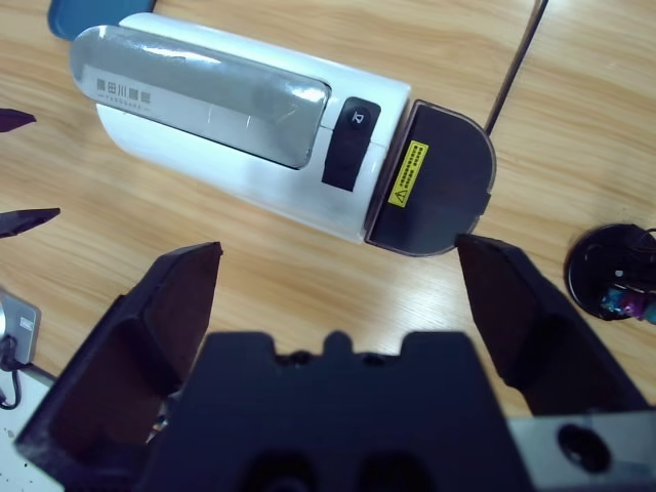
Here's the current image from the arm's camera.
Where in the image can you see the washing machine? Not in this picture
Would you say the spot at x=410, y=137 sits under 0.5 m away from the camera? Yep
Say which is nearer to the lens: the spot at x=299, y=17 or the black button. The black button
